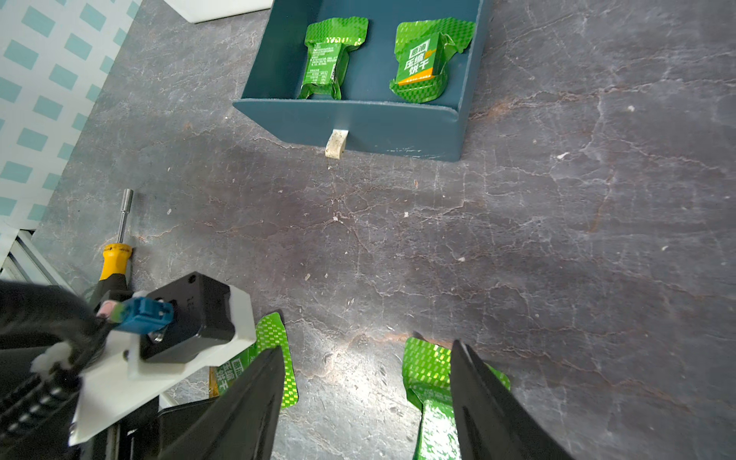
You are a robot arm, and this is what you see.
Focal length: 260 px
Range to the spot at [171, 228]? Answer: 0.320m.
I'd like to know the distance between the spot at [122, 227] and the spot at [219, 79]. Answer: 0.224m.
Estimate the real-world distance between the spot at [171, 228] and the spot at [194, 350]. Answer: 0.243m.
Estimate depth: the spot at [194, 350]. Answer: 0.136m.
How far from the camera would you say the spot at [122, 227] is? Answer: 0.341m.
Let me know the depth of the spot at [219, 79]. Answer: 0.351m.
